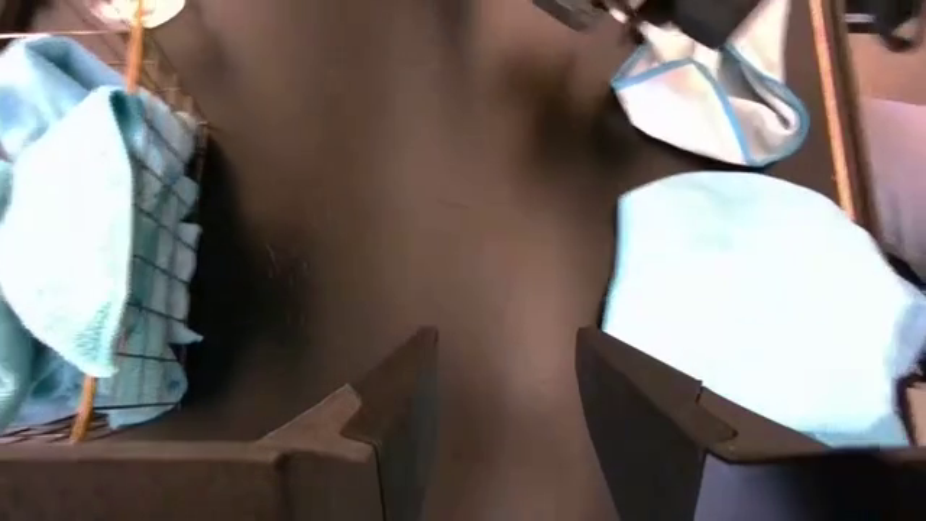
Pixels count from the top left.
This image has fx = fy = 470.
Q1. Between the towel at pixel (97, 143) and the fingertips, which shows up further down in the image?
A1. the fingertips

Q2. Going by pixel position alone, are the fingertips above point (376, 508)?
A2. yes

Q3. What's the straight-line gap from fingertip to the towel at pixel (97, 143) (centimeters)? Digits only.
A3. 26

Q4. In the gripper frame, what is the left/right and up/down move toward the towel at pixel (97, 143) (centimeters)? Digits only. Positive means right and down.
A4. (-21, -3)

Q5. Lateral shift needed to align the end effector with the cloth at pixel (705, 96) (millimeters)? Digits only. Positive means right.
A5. 169

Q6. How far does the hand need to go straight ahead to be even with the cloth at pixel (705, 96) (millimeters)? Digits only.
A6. 280

